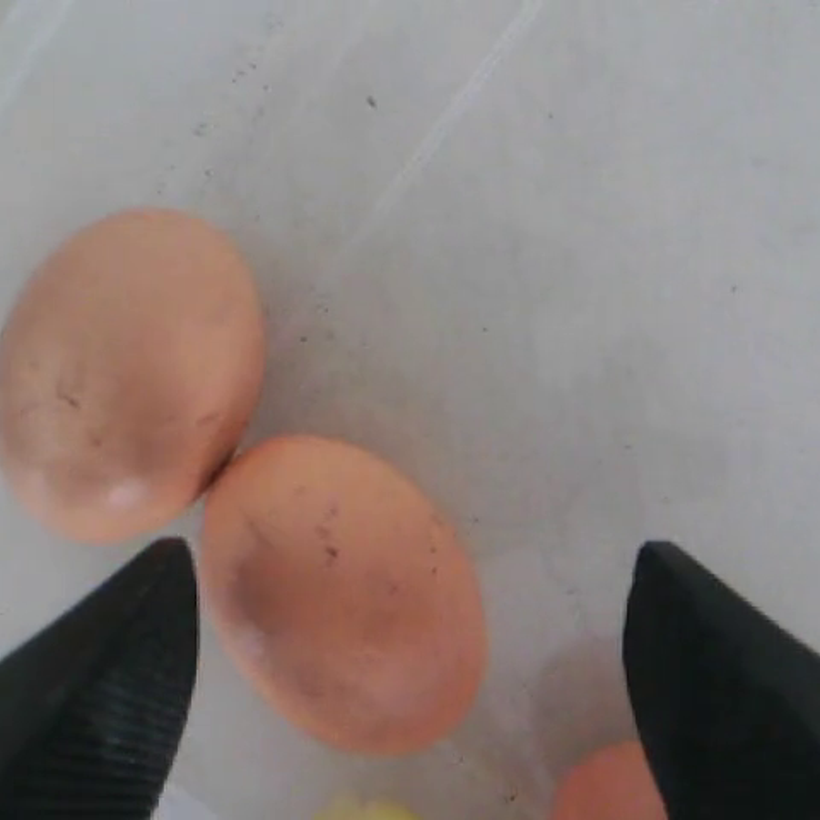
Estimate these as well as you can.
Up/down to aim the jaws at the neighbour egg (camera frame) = Up
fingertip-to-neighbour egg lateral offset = Left by 0.04 metres
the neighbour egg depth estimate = 0.13 metres
